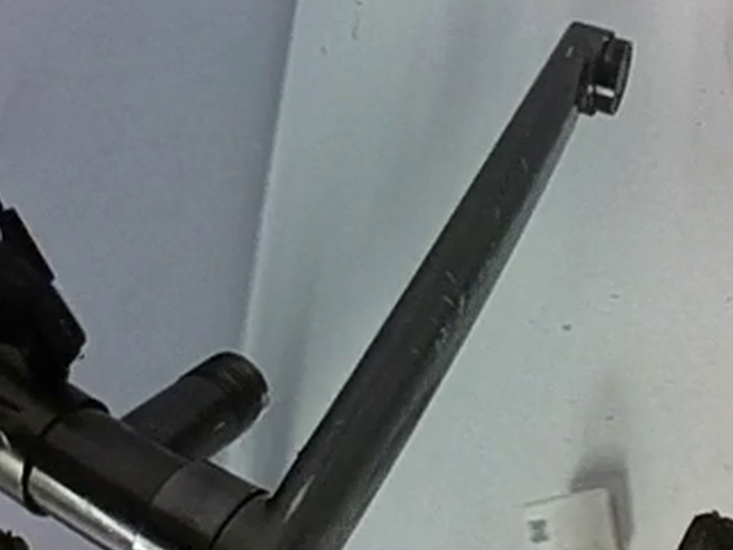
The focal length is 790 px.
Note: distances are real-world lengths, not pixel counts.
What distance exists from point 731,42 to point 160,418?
265 millimetres

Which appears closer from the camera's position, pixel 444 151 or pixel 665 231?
pixel 665 231

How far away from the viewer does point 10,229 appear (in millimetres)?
228

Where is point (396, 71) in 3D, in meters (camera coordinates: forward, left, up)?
(0.558, -0.022, 0.147)

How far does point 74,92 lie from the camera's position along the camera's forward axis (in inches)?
27.35

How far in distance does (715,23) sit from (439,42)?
0.775 ft

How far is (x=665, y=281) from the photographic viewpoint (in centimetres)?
31.7

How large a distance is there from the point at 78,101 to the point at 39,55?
58 millimetres

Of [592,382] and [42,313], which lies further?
[592,382]

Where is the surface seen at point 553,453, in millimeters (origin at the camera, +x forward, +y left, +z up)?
(364, -89, -86)

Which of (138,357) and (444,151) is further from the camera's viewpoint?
(138,357)

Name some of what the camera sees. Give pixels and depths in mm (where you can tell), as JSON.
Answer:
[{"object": "spout", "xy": [437, 297]}, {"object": "fitting", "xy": [569, 537], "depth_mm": 303}]

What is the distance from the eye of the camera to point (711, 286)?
0.294 meters

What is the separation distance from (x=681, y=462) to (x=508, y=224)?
0.576 feet

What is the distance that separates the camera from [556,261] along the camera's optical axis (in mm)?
382

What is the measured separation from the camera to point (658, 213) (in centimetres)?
32.5

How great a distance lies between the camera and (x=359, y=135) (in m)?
0.598

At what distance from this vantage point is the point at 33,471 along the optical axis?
0.487 feet
